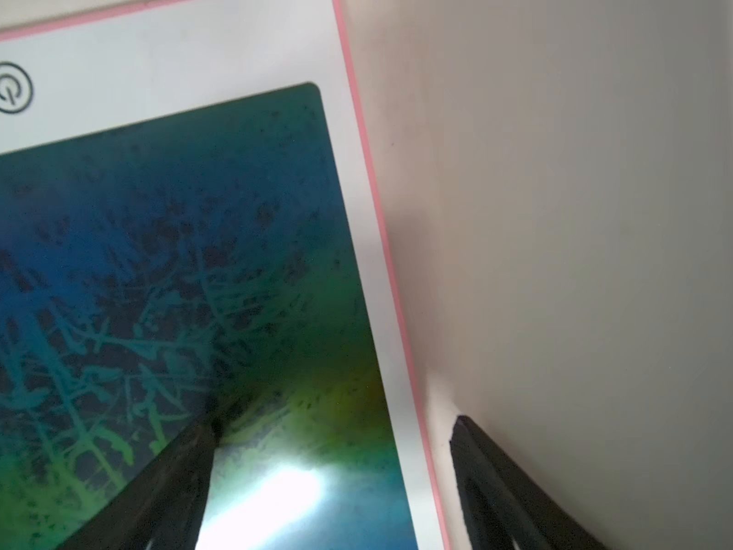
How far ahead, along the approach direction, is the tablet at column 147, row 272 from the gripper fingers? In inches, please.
about 1.0 in
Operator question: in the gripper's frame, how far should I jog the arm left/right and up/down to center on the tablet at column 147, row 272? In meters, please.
left: 0.061 m and up: 0.043 m
